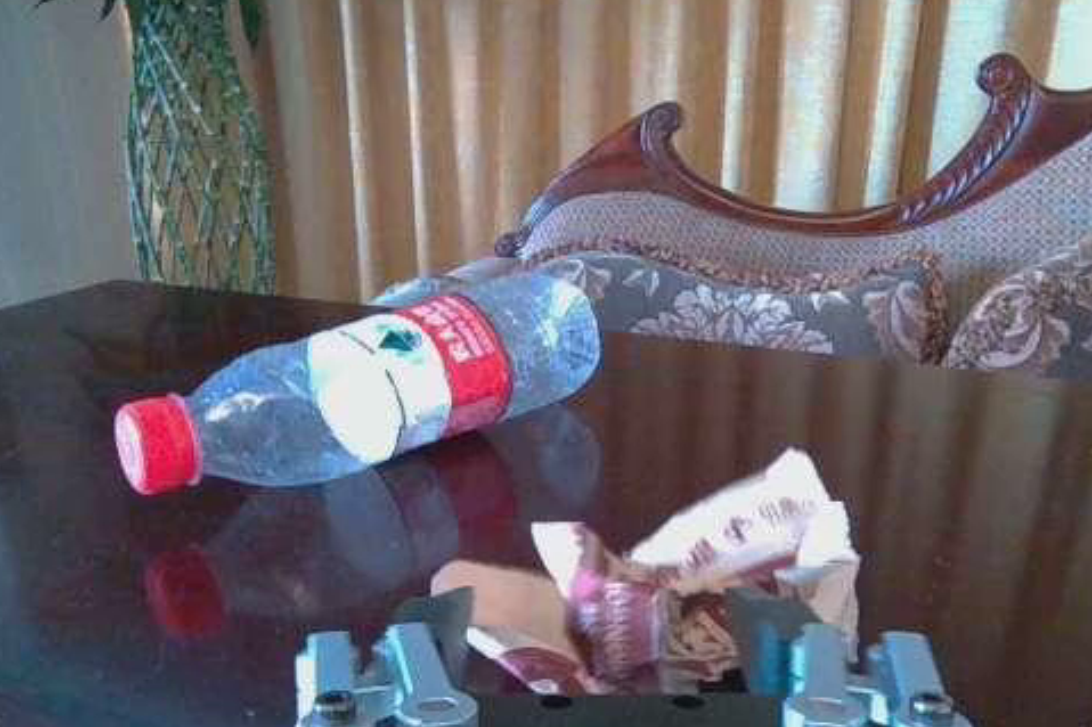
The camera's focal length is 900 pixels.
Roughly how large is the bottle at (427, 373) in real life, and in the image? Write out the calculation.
Real span ≈ 20.6 cm
Opposite edges: (122, 467), (595, 322)
Apparent span = √((595 − 122)² + (467 − 322)²) = 495 px
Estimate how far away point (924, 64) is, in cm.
192.2
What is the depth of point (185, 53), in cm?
182.4
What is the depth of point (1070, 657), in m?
0.244
